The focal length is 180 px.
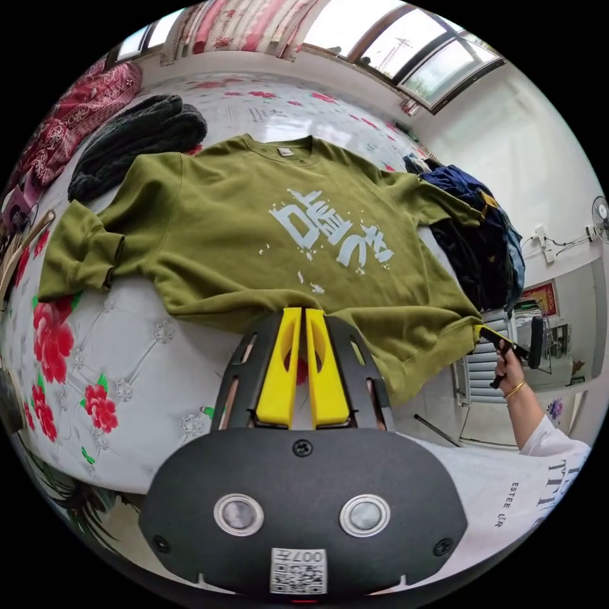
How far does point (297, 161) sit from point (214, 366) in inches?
18.62

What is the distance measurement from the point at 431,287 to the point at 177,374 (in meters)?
0.560

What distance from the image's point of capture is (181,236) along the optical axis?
0.656 feet

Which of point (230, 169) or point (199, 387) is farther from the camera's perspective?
point (230, 169)

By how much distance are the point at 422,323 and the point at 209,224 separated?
16.99 inches

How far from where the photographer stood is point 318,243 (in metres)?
0.302

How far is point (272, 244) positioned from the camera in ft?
0.877

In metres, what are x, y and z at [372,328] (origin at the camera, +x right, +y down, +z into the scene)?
(0.114, 0.032, 0.299)

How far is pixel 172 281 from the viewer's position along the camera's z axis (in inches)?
7.92

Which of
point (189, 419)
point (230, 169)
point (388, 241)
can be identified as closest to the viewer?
point (189, 419)

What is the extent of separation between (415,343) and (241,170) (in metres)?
0.506

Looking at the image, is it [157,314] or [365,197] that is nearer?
[157,314]

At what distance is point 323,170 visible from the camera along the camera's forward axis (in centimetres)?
37.0

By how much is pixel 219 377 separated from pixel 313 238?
0.268 m

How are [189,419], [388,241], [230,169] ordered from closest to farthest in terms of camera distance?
[189,419] < [230,169] < [388,241]

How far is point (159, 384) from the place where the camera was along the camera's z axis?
0.572 feet

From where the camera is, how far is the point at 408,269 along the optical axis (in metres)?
0.377

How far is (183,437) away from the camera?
0.538 ft

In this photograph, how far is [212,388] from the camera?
0.664ft

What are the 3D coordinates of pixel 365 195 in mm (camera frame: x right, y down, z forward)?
(152, -301, 400)

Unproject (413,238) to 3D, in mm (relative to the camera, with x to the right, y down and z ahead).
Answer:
(283, -191, 404)

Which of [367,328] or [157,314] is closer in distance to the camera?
[157,314]

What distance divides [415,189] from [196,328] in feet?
2.495
